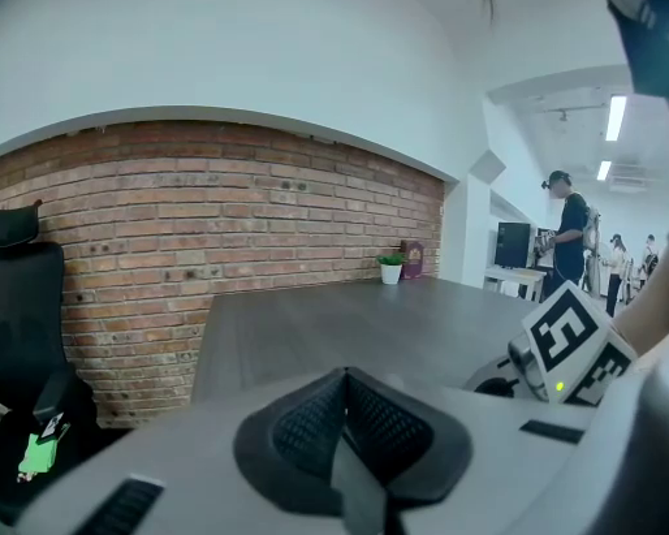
The point at <250, 228> sits deeper in the scene than the point at <457, 382>, by 46.9 cm.
The point at <322, 340> sits 43.8 cm from the camera.
The point at <293, 104> appears at a camera distance of 59.8 cm.
Ranking the point at <314, 391> and the point at <306, 173> by depth, the farther comes out as the point at <306, 173>.
The point at <212, 354> lies at roughly 34.9 cm from the camera.
Taking depth into account, the point at <250, 228> and the point at <212, 354> are 53.1 cm apart.
The actual distance between the point at <306, 173> and the point at <457, 382> is close to 88.7 cm.
